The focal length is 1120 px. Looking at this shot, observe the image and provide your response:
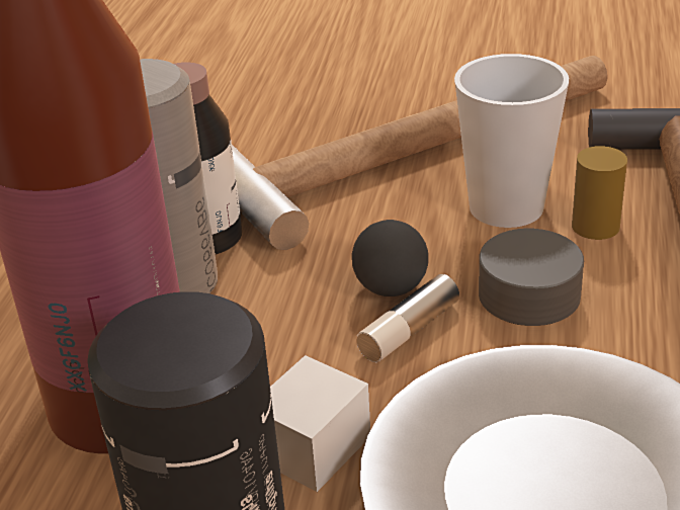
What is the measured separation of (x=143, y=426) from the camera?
1.298 feet

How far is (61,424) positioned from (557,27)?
21.70 inches

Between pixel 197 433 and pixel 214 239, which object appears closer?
pixel 197 433

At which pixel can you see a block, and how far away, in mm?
[318, 420], 500 mm

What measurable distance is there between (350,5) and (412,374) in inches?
19.03

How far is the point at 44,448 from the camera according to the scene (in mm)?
543

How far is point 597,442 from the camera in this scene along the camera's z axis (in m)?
0.522

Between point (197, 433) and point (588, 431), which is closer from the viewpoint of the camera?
point (197, 433)

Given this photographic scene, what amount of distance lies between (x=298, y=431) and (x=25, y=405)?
161mm

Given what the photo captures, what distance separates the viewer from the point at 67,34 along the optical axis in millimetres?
429

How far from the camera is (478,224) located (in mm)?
682

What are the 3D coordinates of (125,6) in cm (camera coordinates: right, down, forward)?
(-19.1, -22.2, 99.4)

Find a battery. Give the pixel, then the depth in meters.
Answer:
(407, 318), 0.585 meters

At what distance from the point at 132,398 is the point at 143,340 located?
29 millimetres

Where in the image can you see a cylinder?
(599,192)

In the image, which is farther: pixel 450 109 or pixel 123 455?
pixel 450 109

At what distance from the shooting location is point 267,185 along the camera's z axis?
2.237 ft

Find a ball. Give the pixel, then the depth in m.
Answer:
(390, 258), 0.599 m

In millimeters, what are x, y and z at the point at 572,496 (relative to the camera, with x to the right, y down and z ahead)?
(103, 107, 496)

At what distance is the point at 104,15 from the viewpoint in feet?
1.463

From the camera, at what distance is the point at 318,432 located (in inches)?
19.45
